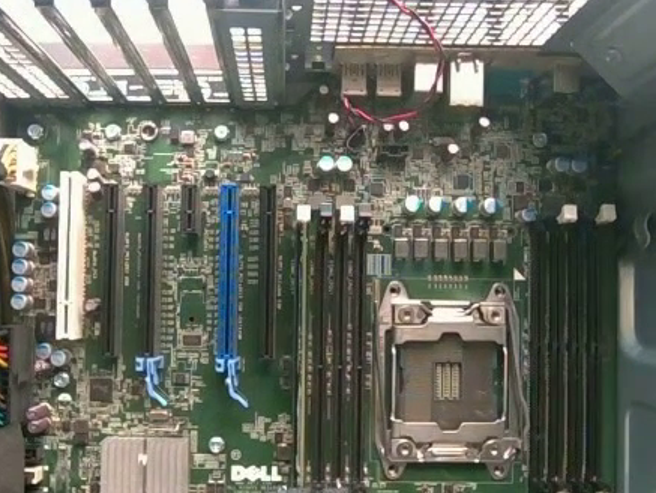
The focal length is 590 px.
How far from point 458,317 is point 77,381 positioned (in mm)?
203

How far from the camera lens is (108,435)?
29.8 cm

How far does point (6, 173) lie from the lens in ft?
0.883

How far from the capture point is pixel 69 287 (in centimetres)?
29.1

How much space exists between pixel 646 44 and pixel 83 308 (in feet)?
0.931

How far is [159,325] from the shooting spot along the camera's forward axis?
304mm

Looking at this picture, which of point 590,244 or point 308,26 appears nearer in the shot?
point 308,26

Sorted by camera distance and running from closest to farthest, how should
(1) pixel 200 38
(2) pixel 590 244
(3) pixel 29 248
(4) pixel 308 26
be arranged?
1. (1) pixel 200 38
2. (4) pixel 308 26
3. (3) pixel 29 248
4. (2) pixel 590 244

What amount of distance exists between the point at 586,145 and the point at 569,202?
0.108 ft

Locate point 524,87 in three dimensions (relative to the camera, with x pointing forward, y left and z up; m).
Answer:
(0.330, -0.105, 0.084)

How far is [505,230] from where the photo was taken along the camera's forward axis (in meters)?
0.324

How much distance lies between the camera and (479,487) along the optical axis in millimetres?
310

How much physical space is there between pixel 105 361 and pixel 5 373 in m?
0.049

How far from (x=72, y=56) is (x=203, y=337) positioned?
0.148 metres

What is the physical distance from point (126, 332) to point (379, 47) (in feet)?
0.630

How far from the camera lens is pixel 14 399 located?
277mm

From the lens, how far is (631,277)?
1.052 ft

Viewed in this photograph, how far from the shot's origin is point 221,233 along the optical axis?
30.5 cm

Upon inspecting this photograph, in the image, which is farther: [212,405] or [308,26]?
[212,405]

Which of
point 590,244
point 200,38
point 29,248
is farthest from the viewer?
point 590,244

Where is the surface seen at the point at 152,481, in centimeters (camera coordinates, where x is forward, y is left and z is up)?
(28.9, 9.0, -12.0)

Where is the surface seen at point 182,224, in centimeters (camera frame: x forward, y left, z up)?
(30.4, 7.6, 1.1)
